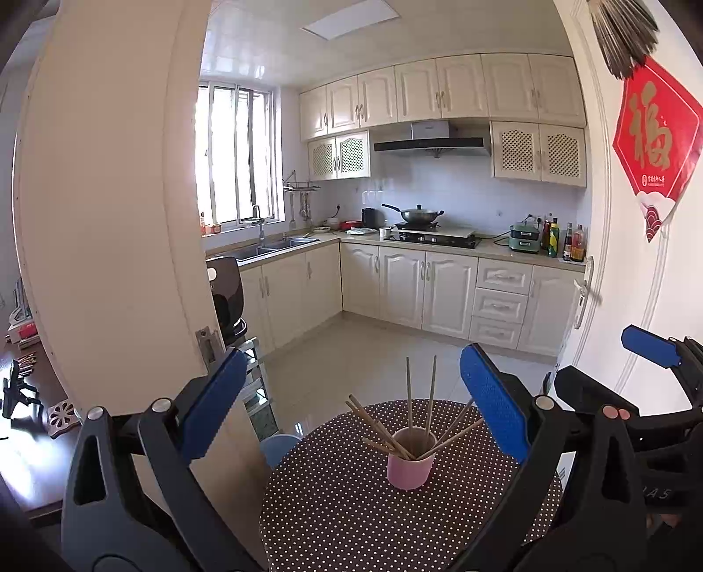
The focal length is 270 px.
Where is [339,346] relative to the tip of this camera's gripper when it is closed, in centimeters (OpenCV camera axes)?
(-11.1, 55.0, 192.8)

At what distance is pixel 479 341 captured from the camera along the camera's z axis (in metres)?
1.85

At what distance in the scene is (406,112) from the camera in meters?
1.84

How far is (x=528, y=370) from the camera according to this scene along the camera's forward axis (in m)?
1.50

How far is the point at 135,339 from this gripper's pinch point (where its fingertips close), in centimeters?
31.1

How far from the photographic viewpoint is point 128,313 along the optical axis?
24.7 cm

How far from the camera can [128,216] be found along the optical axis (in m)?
0.24

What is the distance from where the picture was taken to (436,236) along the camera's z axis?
78.81 inches

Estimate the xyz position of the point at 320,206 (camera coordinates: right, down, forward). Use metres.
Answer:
(-0.372, -0.703, 2.897)

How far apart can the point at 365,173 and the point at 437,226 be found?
31.58 inches

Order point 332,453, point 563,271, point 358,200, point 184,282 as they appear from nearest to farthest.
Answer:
point 184,282 < point 332,453 < point 563,271 < point 358,200

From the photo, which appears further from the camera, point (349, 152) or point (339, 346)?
point (349, 152)

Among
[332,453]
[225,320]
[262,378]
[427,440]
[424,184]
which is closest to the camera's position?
[427,440]

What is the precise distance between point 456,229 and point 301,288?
136.9 centimetres

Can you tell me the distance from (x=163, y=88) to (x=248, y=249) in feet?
6.42

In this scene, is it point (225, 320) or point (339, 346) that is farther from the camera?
point (339, 346)

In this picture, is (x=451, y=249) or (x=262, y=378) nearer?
(x=262, y=378)

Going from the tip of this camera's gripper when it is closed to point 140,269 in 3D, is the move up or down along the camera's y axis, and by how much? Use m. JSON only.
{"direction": "up", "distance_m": 0.036}

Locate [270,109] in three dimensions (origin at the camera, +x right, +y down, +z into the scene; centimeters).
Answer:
(-82.5, -159.2, 224.1)

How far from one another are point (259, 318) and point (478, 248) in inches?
63.53

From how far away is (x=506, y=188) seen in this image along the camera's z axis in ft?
6.17

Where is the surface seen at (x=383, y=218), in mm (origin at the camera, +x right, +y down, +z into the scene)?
(292, -511, 2627)

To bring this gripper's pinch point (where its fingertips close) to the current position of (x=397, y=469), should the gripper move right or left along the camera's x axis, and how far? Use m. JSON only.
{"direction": "right", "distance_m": 0.071}

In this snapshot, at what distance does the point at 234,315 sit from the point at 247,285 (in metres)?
0.80

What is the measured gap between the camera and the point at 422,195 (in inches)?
92.32

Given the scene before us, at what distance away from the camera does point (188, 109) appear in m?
0.28

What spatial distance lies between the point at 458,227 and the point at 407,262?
62.4 centimetres
